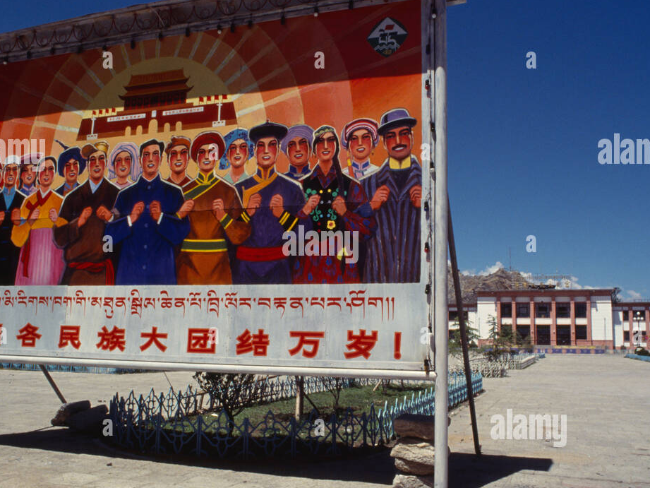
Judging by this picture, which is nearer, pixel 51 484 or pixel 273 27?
pixel 51 484

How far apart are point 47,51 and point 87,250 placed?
4.22m

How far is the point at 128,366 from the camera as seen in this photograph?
874 centimetres

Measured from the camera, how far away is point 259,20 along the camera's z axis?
30.8 ft

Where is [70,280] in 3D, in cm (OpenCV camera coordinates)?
(-460, 66, 971)

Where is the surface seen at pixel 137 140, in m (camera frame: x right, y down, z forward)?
(-3.35, -1.85, 9.80)

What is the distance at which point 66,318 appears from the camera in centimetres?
954

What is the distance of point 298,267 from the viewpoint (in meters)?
8.35

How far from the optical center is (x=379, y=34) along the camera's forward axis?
28.4 ft

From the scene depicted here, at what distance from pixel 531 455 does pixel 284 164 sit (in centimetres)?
744

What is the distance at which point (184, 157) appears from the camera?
30.8 ft

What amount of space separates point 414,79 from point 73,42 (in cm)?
679

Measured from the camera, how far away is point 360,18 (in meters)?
8.79

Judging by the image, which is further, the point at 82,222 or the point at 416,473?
the point at 82,222

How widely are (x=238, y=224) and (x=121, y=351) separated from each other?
116 inches

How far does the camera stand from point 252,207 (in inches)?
345

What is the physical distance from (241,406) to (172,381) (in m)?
13.0

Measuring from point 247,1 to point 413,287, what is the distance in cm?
568

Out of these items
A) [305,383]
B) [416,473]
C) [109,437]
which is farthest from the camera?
[305,383]

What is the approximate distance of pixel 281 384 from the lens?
1884 centimetres

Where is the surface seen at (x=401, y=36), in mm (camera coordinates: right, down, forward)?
(1175, -3157, 8490)

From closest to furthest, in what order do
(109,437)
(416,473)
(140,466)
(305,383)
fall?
(416,473), (140,466), (109,437), (305,383)

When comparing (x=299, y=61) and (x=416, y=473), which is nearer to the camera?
(x=416, y=473)
